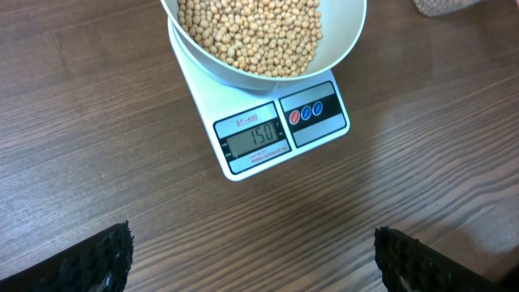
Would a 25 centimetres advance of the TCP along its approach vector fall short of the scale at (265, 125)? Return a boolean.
False
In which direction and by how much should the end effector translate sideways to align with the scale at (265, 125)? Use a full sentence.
The TCP must translate sideways to align with the scale at (265, 125), by 0.6 centimetres right.
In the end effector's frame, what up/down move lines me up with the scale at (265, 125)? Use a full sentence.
The up/down move of the end effector in its own frame that lines it up with the scale at (265, 125) is 2.6 centimetres down.
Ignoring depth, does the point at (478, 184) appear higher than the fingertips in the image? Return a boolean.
True.
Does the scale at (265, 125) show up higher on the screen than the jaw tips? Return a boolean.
True.
